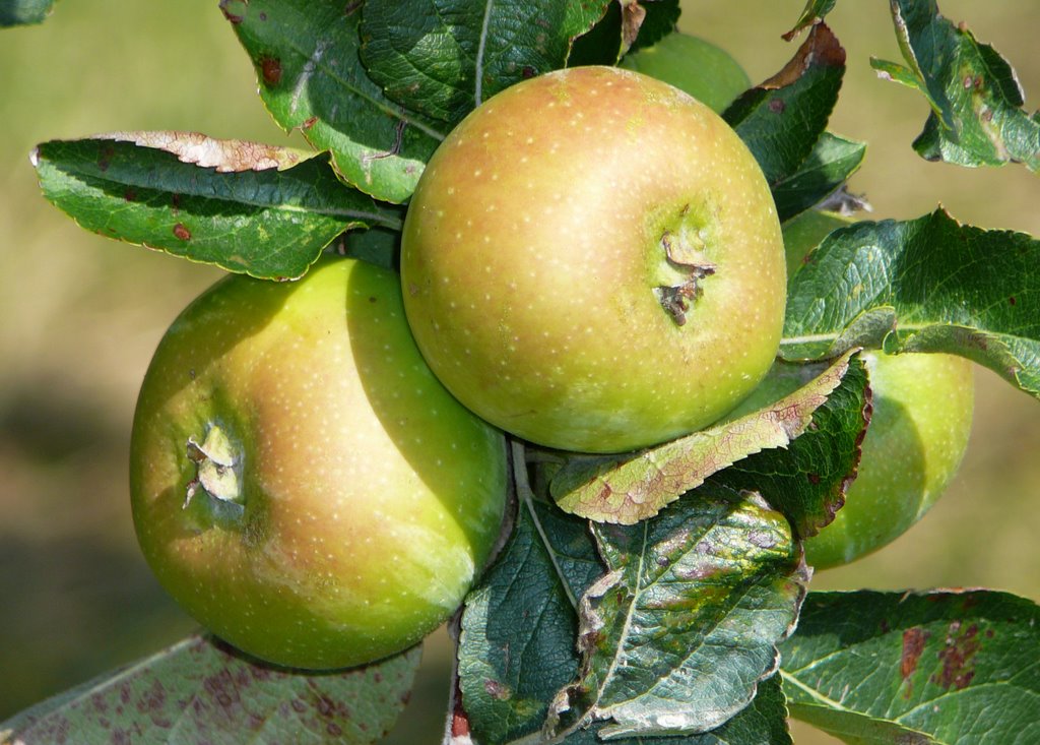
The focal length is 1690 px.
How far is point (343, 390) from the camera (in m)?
0.302
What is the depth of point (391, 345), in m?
0.307
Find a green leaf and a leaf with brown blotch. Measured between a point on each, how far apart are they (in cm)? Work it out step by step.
Green leaf: pixel (205, 198), depth ≈ 30.4 cm
Leaf with brown blotch: pixel (686, 458), depth ≈ 28.9 cm
Difference across the image ≈ 9.7 cm
Depth difference = 30.4 − 28.9 = 1.5 cm
Straight-line distance = √(difference across the image² + depth difference²) = √(9.7² + 1.5²) = 9.8 cm
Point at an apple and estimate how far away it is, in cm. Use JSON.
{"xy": [311, 472], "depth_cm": 29.9}
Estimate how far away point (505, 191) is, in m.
0.278
